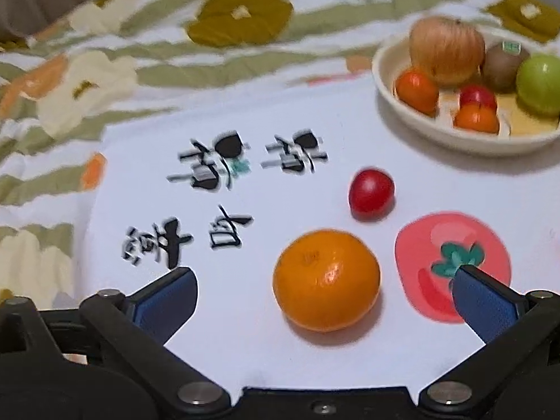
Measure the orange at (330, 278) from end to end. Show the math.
Real size ≈ 5.8 cm
Endpoints: (278, 305), (375, 256)
Size in pixels = √((375 - 278)² + (305 - 256)²) = 109 px
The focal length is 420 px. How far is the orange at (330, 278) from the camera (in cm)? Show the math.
Depth = focal length · real size / size in pixels = 420 · 5.8 / 109 = 22.3 cm
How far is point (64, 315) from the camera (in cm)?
8.5
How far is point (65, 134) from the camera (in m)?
0.718
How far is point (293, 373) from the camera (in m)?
0.213
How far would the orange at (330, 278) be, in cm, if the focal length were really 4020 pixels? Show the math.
Depth = focal length · real size / size in pixels = 4020 · 5.8 / 109 = 213.9 cm
